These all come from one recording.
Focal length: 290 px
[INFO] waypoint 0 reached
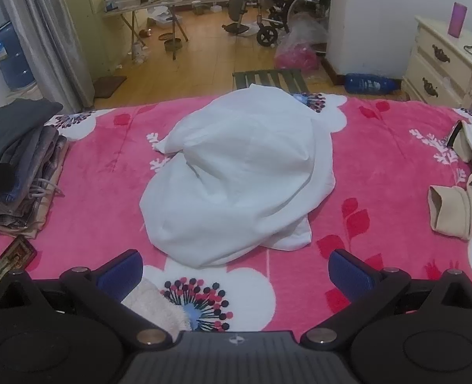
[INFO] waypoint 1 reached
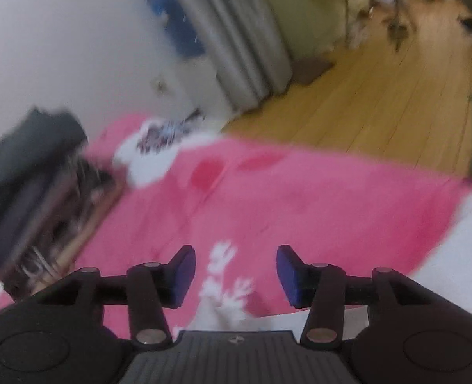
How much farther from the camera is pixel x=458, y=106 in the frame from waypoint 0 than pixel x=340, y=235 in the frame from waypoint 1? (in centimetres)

66.5

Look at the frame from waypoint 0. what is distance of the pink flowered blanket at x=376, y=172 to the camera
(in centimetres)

50.1

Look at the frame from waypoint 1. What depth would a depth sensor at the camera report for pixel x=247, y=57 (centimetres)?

128.1

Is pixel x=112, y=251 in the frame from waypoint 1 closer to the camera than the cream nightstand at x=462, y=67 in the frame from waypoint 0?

Yes

